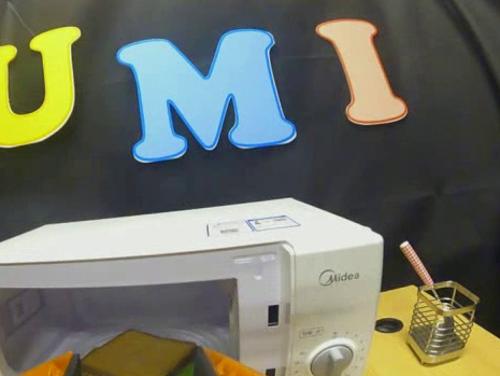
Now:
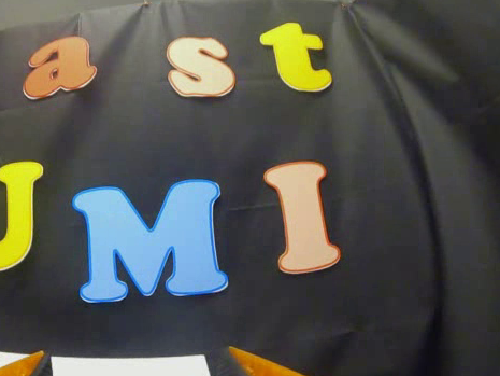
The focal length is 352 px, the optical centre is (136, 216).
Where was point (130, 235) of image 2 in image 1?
[184, 84]
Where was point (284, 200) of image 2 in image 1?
[341, 52]
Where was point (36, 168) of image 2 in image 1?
[72, 31]
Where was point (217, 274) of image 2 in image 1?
[284, 123]
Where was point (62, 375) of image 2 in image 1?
[128, 228]
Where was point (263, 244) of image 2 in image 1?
[327, 96]
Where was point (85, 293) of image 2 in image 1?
[139, 152]
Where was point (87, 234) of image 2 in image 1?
[136, 87]
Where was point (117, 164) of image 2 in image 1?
[160, 22]
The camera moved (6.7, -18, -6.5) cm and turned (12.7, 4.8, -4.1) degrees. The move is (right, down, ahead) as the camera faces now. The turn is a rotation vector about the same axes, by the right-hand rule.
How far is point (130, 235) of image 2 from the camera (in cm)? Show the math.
Match in image 1: (184, 84)
Lens distortion: too large to triangulate
Depth ≈ 77.1 cm
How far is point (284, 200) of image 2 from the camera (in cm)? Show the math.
Match in image 1: (341, 52)
Lens distortion: too large to triangulate
Depth ≈ 73.0 cm
